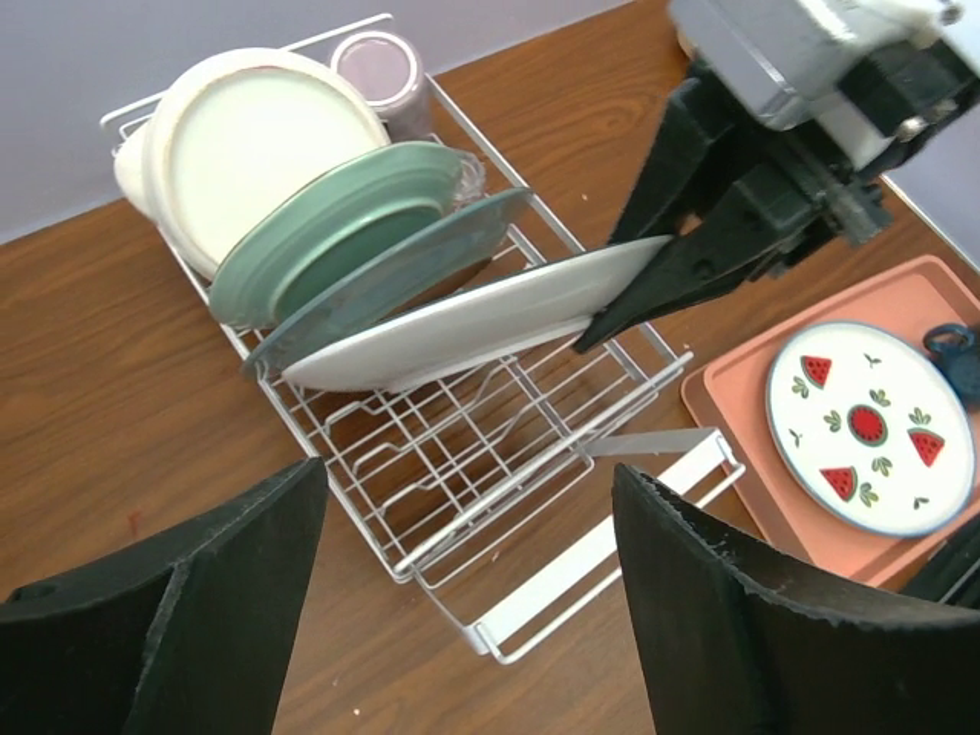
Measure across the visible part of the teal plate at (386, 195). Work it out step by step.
Real span: about 18.0 cm
Edge pixels: (210, 308), (453, 150)
Span in pixels = sqrt((453 - 210)^2 + (308 - 150)^2) = 290 px
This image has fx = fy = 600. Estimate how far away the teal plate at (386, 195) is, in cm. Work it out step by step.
Depth = focal length * real span / span in pixels = 600 * 18.0 / 290 = 37.2 cm
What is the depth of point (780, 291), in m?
0.631
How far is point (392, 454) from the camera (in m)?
0.504
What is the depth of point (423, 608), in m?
0.466
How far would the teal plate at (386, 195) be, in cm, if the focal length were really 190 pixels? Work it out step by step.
Depth = focal length * real span / span in pixels = 190 * 18.0 / 290 = 11.8 cm
